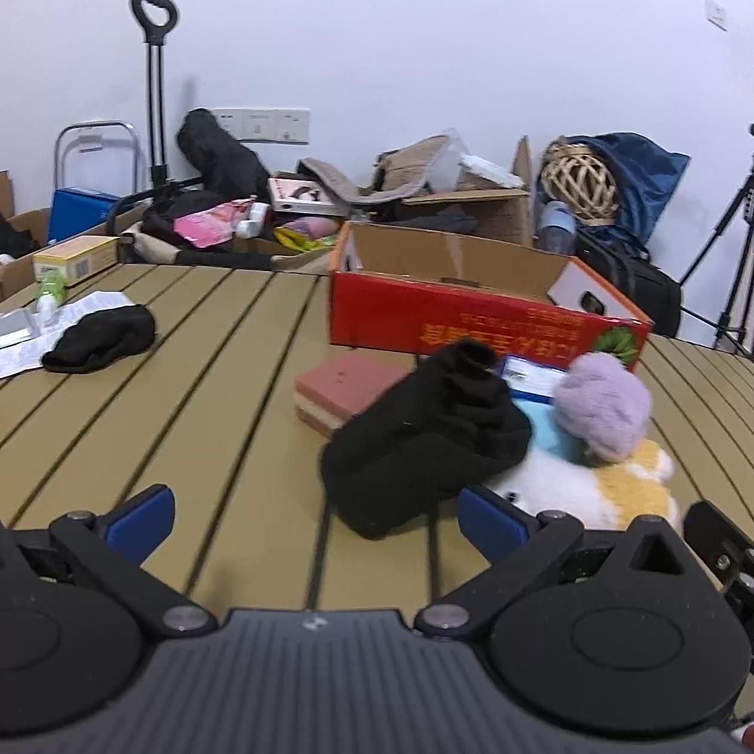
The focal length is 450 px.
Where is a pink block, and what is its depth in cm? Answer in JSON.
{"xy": [351, 388], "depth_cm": 29.4}
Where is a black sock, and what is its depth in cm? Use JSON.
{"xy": [422, 439], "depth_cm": 22.6}
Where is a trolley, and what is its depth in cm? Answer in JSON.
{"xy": [153, 99], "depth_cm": 75.2}
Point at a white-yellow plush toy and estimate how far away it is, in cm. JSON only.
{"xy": [588, 486], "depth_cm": 19.3}
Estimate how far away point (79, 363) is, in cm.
34.5
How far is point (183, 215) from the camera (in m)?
0.745
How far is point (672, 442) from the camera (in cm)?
30.5
